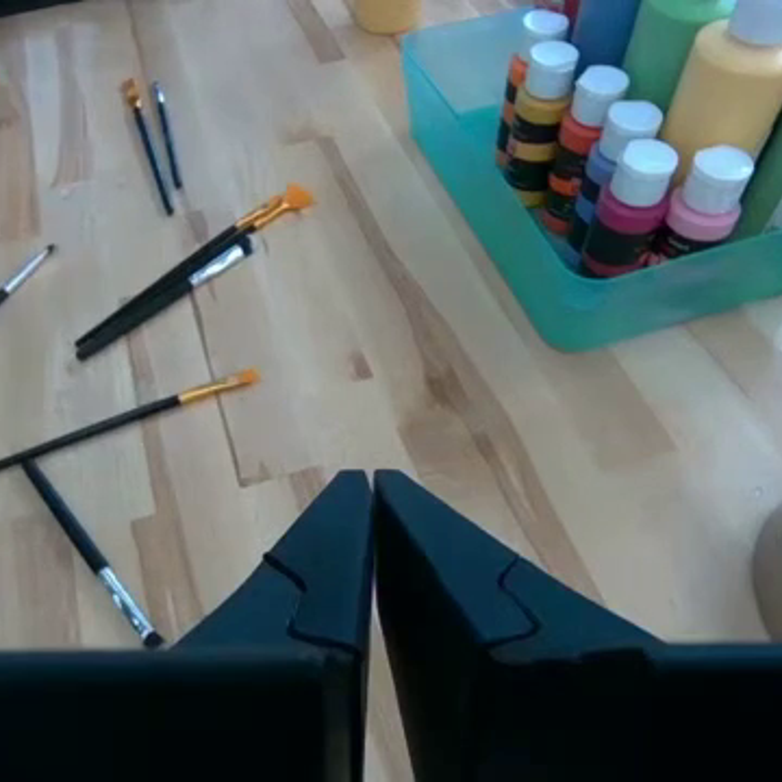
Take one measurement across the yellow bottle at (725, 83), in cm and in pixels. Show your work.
True size ~ 4.7 cm
Edge pixels: (687, 64), (779, 110)
Size in the image = sqrt((779 - 687)**2 + (110 - 64)**2) = 103 px
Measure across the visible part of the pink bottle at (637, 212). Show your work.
True size ~ 3.4 cm
Edge pixels: (598, 199), (664, 221)
Size in the image = sqrt((664 - 598)**2 + (221 - 199)**2) = 70 px
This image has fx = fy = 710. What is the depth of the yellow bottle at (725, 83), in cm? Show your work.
Distance from the camera = focal length * true size / size in the image = 710 * 4.7 / 103 = 32.4 cm
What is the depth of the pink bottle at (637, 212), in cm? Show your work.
Distance from the camera = focal length * true size / size in the image = 710 * 3.4 / 70 = 34.5 cm
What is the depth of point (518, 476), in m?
0.35
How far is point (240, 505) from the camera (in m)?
0.35
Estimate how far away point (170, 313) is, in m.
0.43
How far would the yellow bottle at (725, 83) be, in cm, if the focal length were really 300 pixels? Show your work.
Distance from the camera = focal length * true size / size in the image = 300 * 4.7 / 103 = 13.7 cm
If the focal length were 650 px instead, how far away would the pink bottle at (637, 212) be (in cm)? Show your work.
Distance from the camera = focal length * true size / size in the image = 650 * 3.4 / 70 = 31.6 cm
